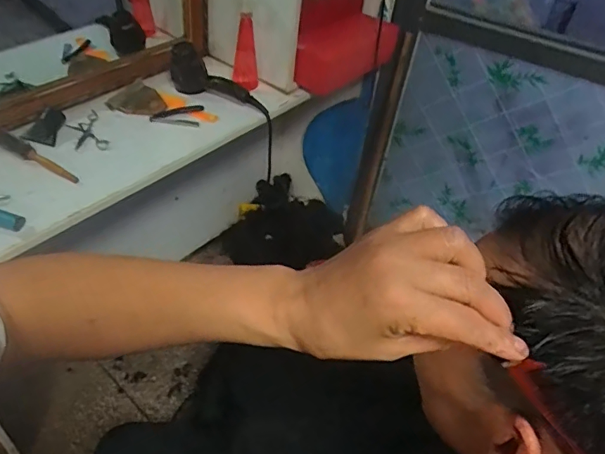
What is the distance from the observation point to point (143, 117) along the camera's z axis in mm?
1106

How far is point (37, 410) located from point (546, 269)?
1403mm

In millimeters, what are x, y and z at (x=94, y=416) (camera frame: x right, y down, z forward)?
(-589, 536, 1327)

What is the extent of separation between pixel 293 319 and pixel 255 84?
3.566 ft

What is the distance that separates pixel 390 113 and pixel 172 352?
1020 millimetres

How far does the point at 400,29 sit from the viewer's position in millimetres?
1374

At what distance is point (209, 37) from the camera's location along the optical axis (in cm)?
138.3

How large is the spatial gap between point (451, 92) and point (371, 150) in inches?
12.37

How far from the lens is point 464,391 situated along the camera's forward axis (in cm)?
34.5

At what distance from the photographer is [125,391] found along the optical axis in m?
1.401

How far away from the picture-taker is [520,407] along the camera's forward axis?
12.27 inches

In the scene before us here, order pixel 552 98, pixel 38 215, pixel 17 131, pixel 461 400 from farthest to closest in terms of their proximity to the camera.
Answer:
pixel 552 98 > pixel 17 131 > pixel 38 215 > pixel 461 400

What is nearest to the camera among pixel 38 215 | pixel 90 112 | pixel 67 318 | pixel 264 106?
pixel 67 318

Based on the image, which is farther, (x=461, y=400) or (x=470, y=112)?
(x=470, y=112)

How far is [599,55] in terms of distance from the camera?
1.257 m

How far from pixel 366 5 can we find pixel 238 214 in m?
0.953

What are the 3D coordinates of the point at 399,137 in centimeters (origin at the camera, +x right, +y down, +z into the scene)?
(31.6, -29.3, 162.5)

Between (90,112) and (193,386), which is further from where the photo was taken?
(193,386)

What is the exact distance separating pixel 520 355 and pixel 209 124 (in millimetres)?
967

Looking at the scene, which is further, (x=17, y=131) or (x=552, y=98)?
(x=552, y=98)

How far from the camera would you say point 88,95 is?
109.3 centimetres

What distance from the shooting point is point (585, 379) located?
258mm

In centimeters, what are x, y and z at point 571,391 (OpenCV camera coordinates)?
(13.7, 8.4, 26.3)
